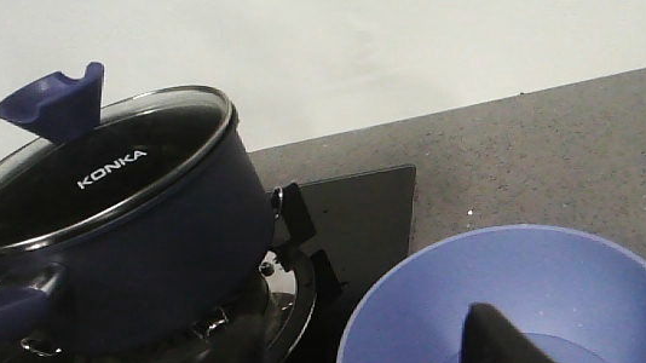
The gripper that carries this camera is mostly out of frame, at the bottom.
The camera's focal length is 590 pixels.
Which way, and how far, should the hand shift sideways to be centered on the lighter blue bowl located at <598, 309>, in cm? Tell me briefly.
Answer:
Maybe 11.9 centimeters right.
Does the end effector need a leftward or rightward shift to align with the pot located at <120, 226>? Tell me briefly.
Answer:
From what I can see, left.
depth of the lighter blue bowl located at <598, 309>
(Unit: cm) Tell me briefly.
Answer:
Close to 29.9 centimeters.
how far do the fingers have to go forward to get to the pot located at <120, 226>
(Unit: cm) Tell me briefly.
Answer:
17.1 centimeters more.
